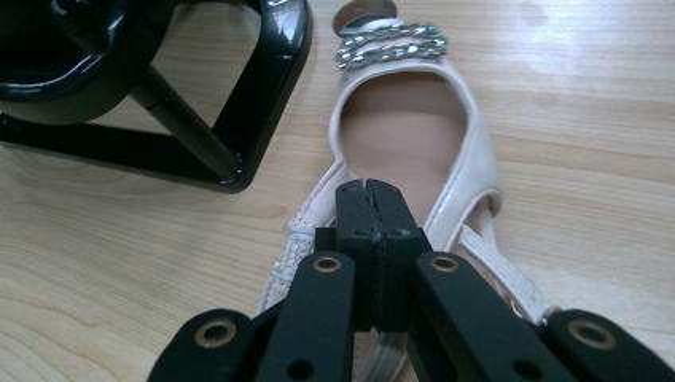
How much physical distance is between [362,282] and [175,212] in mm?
179

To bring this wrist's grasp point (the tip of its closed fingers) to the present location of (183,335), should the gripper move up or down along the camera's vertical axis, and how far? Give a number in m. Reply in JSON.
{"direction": "down", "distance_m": 0.016}

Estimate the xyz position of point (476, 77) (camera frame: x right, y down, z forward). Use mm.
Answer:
(86, -69, 210)

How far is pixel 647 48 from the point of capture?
0.190m

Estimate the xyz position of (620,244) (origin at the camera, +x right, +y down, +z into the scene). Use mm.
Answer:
(125, 24, 151)

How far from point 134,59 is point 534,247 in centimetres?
18.8

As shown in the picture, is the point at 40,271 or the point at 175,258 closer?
the point at 175,258

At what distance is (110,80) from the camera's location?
133 mm

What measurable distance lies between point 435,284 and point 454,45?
205 millimetres

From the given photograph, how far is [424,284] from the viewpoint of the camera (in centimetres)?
6.8

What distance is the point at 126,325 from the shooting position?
0.194 m

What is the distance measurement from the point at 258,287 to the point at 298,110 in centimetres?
11.8

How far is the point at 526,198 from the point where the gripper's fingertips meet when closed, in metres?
0.103

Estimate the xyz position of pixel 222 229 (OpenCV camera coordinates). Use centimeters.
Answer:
(-6.9, 2.4, 20.7)

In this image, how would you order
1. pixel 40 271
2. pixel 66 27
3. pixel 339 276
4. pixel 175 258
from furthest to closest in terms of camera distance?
pixel 40 271
pixel 175 258
pixel 66 27
pixel 339 276

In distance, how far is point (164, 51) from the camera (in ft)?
1.012

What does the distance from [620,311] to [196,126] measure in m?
0.207

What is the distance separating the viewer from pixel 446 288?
65 millimetres

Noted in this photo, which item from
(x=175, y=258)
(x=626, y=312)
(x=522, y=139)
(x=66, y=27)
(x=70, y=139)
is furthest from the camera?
(x=70, y=139)

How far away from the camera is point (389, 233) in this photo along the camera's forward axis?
79 mm

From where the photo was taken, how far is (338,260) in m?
0.072

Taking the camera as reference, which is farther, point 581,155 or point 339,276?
point 581,155

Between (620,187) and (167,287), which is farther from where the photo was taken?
(167,287)

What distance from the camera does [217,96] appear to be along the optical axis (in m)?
0.263

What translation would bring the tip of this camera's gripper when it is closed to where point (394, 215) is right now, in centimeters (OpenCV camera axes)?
(0.6, 0.0, -2.5)

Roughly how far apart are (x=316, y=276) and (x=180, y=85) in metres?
0.266

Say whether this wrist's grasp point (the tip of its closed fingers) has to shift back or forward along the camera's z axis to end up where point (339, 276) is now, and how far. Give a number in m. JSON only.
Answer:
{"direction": "back", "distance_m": 0.045}
